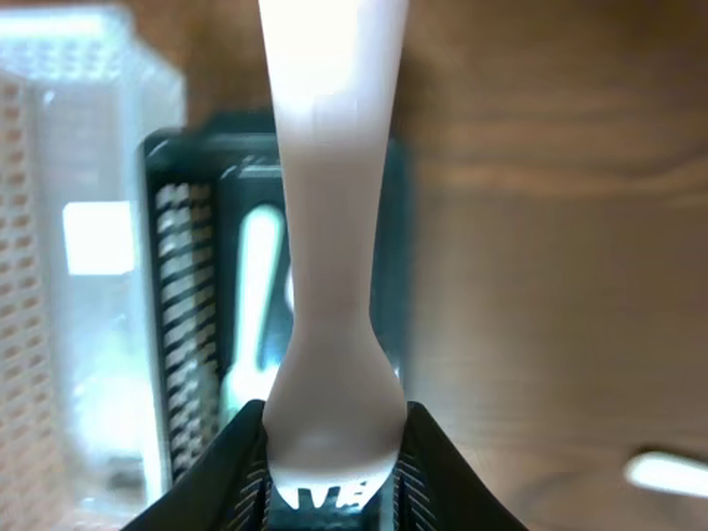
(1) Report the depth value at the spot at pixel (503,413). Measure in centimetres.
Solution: The depth is 32.5 centimetres.
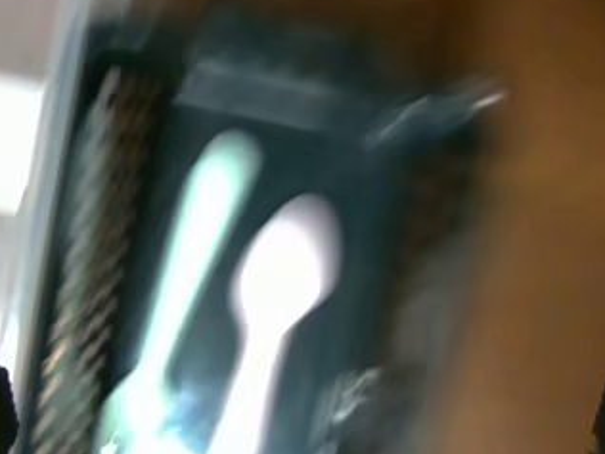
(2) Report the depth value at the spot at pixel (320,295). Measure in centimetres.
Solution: The depth is 28.0 centimetres.
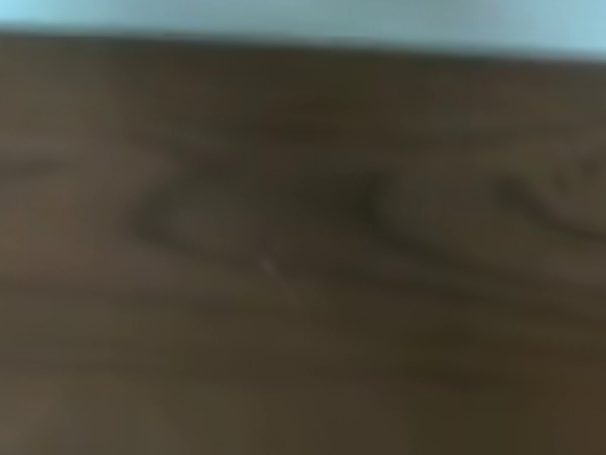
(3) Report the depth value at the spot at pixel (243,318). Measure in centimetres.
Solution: The depth is 35.6 centimetres.
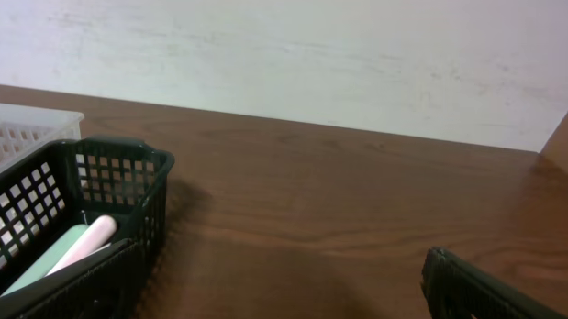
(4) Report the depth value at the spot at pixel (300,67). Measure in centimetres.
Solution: The depth is 55.6 centimetres.
